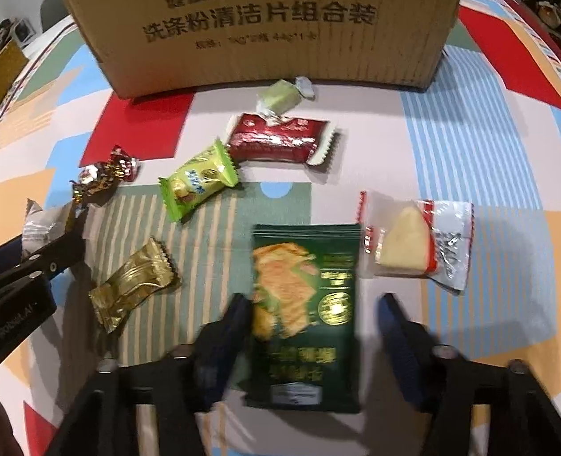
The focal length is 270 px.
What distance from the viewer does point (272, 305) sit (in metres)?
0.12

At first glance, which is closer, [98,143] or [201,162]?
[201,162]

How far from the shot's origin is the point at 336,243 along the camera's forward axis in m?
0.12

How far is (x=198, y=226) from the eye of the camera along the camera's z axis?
0.465ft

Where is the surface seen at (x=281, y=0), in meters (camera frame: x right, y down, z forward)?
(-0.004, -0.115, 0.104)

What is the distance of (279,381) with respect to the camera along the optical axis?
10.4 centimetres

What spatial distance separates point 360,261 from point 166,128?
150mm

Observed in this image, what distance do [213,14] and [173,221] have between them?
11.6 centimetres

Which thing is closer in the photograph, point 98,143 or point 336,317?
point 336,317

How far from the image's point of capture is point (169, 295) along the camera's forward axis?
132 mm

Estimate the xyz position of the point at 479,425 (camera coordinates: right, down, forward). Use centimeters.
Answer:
(10.2, 10.9, 8.8)

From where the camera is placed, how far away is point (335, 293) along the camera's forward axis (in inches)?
4.49

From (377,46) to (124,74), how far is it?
0.17 m

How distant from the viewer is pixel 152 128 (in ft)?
0.56

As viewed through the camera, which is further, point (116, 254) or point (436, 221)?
point (116, 254)

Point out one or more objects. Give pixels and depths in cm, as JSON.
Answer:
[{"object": "dark green cracker packet", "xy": [309, 309], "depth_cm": 11.3}]

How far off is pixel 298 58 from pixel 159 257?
0.14 metres

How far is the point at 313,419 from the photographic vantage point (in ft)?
0.35
